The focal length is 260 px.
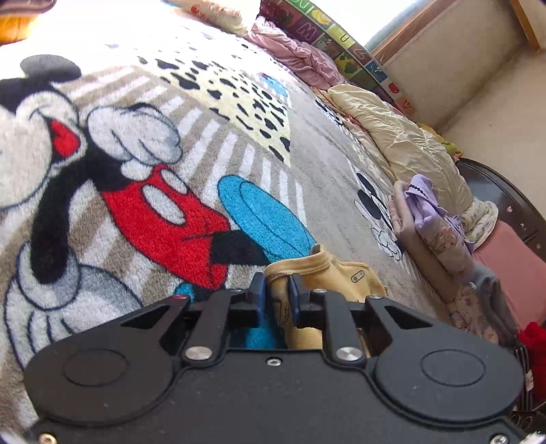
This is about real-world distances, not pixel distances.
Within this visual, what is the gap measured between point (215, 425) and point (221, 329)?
0.04 m

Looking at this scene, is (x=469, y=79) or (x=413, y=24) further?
(x=469, y=79)

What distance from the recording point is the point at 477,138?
4.209 feet

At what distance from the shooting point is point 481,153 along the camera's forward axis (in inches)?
48.22

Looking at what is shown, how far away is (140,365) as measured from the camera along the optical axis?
0.161ft

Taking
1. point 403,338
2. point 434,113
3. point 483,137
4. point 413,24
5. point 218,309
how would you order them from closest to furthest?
point 403,338
point 218,309
point 413,24
point 483,137
point 434,113

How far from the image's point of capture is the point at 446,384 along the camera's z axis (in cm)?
4.0

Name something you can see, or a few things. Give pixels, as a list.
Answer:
- yellow garment (328, 273)
- cream quilt (403, 143)
- Mickey Mouse blanket (154, 191)

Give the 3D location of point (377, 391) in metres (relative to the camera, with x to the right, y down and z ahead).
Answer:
(0.023, 0.038, 0.044)

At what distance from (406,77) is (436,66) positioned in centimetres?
29.8

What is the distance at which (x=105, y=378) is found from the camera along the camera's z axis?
4.2 centimetres

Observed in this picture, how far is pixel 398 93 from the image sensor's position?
1.38 metres

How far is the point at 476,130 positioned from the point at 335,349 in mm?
2007

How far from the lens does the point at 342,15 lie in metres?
1.21

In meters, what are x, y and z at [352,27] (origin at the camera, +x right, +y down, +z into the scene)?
(0.514, -1.263, 1.252)

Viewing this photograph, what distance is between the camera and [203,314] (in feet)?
0.26

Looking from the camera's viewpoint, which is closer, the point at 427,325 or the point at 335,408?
the point at 335,408

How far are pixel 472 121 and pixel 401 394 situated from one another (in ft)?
6.90
